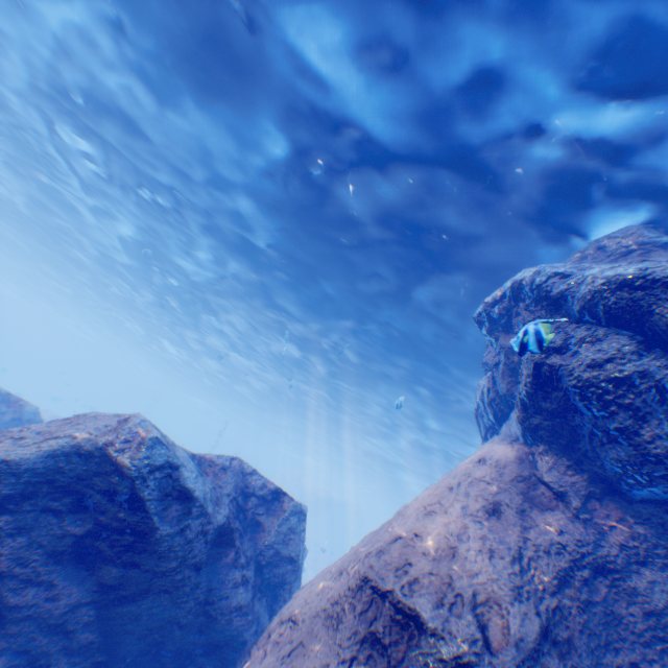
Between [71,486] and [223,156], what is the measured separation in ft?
30.7

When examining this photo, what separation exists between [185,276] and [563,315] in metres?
18.3

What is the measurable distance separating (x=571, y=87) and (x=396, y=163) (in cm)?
345

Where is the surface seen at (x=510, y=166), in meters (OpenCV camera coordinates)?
(3.66, -3.46, 6.90)

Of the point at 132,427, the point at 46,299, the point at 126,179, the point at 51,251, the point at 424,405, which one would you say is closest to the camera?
the point at 132,427

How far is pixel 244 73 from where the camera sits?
7867 millimetres

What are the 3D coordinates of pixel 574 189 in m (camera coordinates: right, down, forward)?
(4.84, -2.91, 6.71)

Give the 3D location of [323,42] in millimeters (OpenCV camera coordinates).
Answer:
(-218, -5793, 6633)

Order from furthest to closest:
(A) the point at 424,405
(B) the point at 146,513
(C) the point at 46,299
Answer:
(C) the point at 46,299, (A) the point at 424,405, (B) the point at 146,513

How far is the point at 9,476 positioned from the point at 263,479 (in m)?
4.52

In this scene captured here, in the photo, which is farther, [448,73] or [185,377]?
[185,377]

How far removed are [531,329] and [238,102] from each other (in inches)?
345

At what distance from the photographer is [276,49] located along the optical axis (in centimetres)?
713

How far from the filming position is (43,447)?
5.30m

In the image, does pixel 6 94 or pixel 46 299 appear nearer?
pixel 6 94

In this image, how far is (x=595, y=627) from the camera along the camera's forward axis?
4.43 metres

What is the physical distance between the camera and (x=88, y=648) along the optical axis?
5.14m

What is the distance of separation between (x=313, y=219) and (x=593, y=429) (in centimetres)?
890

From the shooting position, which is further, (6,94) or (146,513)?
(6,94)

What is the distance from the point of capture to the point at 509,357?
22.5 ft

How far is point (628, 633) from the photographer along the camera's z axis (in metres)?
4.41

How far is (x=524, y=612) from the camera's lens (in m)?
4.08

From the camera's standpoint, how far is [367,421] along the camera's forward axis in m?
25.2
